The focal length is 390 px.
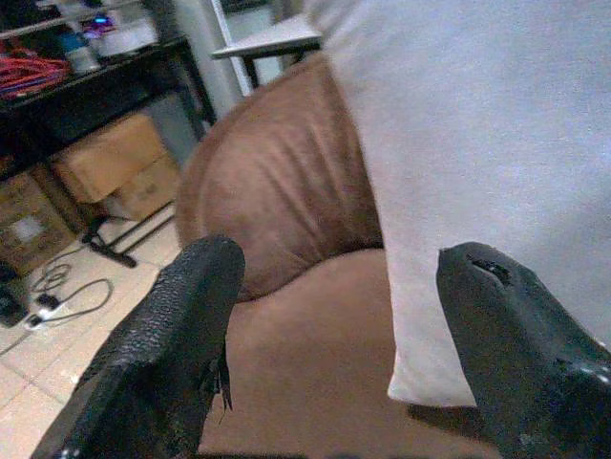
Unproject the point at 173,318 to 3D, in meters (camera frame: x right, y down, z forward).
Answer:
(-0.023, 0.015, 0.065)

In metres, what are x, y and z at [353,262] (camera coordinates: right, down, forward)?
(0.083, 0.063, 0.751)

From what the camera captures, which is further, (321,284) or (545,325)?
(321,284)

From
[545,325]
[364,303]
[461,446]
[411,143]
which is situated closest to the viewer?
[545,325]

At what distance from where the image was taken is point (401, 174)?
0.28 m

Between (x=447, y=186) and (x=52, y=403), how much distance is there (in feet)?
4.44

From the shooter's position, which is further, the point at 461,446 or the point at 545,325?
the point at 461,446

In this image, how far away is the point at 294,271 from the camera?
752 mm

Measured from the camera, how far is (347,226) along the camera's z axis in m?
0.75

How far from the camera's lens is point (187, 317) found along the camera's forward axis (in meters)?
0.07

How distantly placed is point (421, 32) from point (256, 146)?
480 mm

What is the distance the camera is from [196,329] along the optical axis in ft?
0.23

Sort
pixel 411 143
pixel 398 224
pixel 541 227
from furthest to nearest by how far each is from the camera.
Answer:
pixel 398 224 → pixel 411 143 → pixel 541 227

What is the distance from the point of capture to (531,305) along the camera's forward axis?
0.07m

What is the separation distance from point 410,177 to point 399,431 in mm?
323

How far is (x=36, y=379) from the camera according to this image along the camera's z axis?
125.2 centimetres

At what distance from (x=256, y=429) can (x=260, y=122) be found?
48.2 centimetres

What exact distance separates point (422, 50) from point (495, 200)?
99 mm

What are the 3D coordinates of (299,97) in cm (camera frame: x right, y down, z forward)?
(-2.0, -23.7, 70.2)

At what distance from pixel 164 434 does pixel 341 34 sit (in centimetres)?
26.2

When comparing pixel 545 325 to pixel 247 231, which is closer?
pixel 545 325

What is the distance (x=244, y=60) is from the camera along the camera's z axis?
1010 millimetres

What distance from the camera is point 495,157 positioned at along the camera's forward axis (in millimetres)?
225
